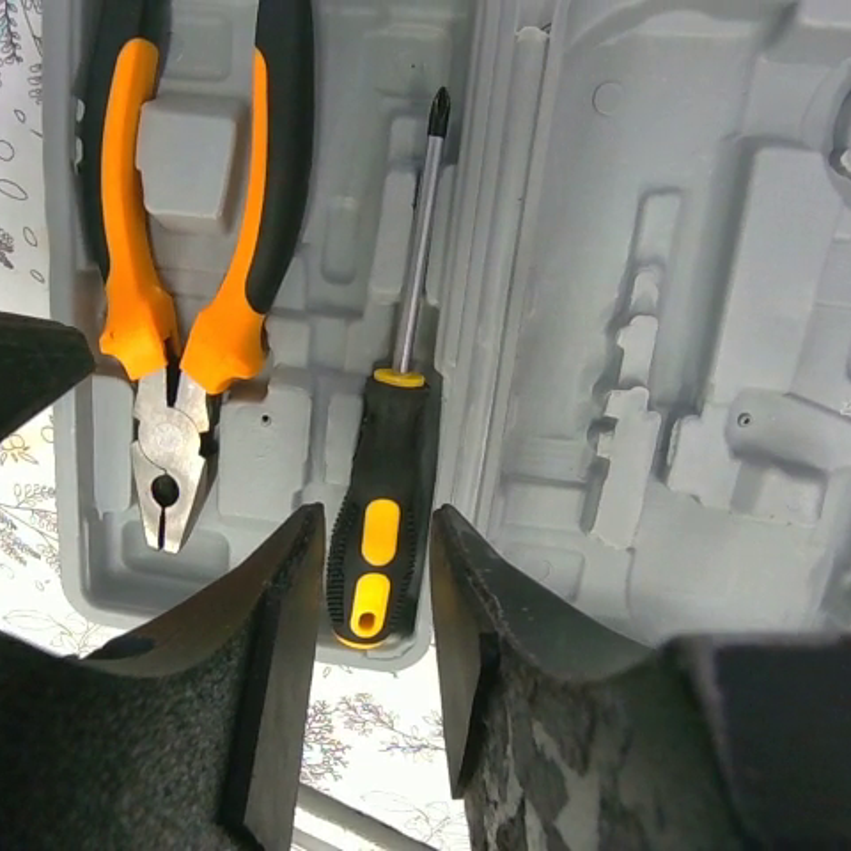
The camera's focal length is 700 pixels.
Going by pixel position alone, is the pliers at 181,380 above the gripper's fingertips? Yes.
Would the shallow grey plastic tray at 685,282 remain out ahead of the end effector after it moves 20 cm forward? No.
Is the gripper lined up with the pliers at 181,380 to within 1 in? No.
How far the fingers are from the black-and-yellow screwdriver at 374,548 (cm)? ~5.2 cm.
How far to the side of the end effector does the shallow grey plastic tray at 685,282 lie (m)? Right by 0.088 m.
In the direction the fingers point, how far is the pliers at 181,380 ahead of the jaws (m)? ~0.060 m.
